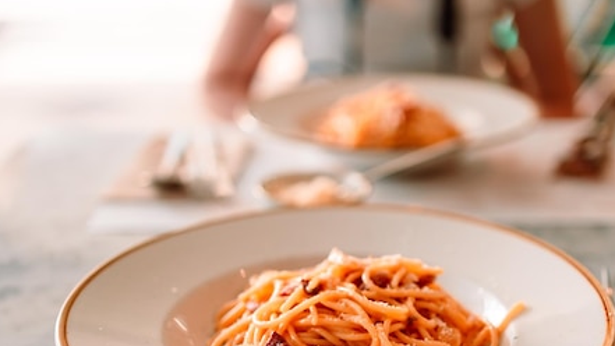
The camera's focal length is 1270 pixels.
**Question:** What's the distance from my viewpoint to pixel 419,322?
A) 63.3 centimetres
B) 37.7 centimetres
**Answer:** A)

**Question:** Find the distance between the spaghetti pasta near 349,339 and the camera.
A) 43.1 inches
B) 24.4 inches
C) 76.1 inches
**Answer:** B)

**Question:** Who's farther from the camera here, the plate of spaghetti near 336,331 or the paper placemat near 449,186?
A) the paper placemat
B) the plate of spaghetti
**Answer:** A)

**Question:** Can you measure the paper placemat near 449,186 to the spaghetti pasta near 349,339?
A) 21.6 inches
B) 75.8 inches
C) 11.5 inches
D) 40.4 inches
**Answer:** C)

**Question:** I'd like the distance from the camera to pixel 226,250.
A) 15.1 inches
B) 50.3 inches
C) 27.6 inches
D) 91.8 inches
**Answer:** C)

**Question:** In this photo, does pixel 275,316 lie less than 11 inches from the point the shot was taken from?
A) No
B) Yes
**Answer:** A)

